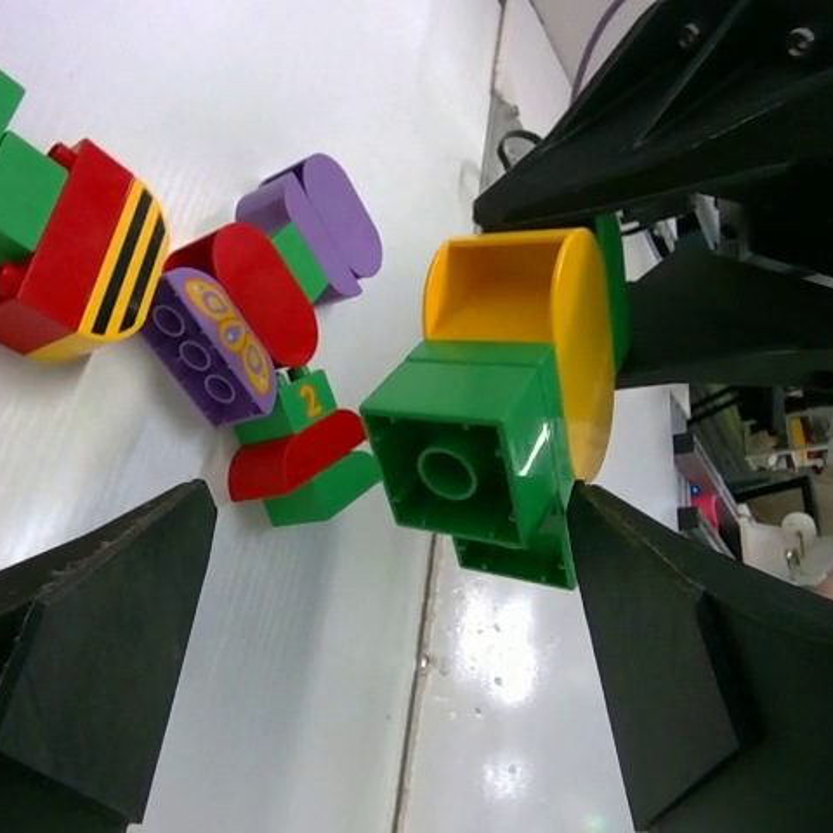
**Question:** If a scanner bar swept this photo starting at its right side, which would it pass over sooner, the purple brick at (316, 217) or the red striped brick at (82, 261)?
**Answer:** the purple brick

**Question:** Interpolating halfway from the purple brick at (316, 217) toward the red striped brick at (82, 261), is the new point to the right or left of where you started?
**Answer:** left

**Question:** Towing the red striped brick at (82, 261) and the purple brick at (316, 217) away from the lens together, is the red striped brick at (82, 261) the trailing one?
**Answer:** yes

